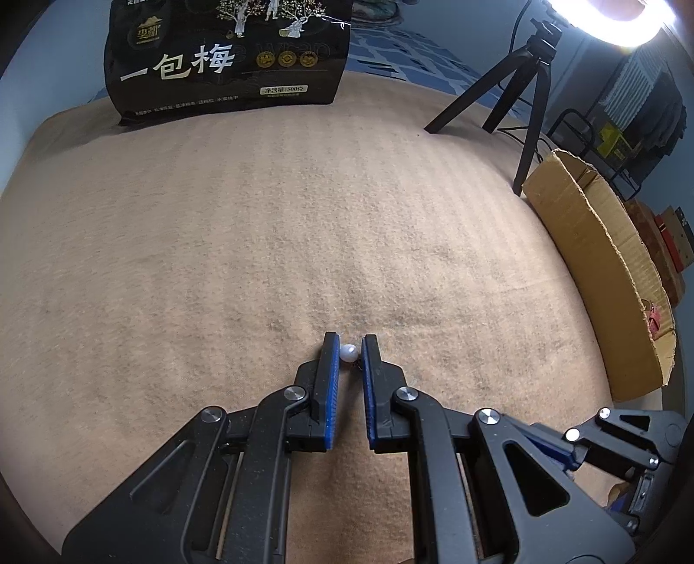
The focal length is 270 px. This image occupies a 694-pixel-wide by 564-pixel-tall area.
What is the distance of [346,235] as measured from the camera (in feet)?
0.513

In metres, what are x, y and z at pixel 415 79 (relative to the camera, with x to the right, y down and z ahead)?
(0.123, -0.353, 0.379)

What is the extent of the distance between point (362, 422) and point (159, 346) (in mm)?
103

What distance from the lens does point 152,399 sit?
0.090 m

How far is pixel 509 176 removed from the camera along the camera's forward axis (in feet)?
0.815

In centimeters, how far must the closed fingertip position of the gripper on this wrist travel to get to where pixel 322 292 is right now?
2.9

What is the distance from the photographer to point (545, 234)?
211 mm

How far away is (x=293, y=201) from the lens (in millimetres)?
161

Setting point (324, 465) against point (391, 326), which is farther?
point (391, 326)

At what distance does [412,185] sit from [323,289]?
0.112 m

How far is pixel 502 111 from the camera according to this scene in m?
0.259

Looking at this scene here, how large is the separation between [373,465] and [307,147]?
0.698 feet

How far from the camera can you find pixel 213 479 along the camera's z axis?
0.046 m

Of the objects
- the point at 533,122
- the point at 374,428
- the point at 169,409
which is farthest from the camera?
the point at 533,122

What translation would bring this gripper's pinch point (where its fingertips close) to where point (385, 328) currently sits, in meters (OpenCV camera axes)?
(0.019, -0.007, 0.003)

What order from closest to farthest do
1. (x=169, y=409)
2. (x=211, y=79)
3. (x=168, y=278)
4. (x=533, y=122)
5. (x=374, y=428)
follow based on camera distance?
(x=374, y=428) < (x=169, y=409) < (x=168, y=278) < (x=211, y=79) < (x=533, y=122)

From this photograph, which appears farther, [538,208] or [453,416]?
[538,208]

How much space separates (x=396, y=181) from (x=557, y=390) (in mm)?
198

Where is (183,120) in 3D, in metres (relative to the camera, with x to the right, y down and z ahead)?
(-0.156, -0.144, 0.186)

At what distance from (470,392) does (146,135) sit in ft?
1.053

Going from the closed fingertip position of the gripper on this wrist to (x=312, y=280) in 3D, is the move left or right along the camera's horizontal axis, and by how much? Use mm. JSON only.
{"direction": "left", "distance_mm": 18}

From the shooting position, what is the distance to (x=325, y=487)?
0.295ft

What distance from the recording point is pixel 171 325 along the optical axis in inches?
4.32

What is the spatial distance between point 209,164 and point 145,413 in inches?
6.49

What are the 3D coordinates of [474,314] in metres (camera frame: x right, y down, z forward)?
(0.076, 0.025, 0.148)

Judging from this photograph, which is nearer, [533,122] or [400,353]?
[400,353]

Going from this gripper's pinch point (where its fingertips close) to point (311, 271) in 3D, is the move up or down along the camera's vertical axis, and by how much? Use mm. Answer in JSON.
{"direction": "up", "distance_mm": 36}
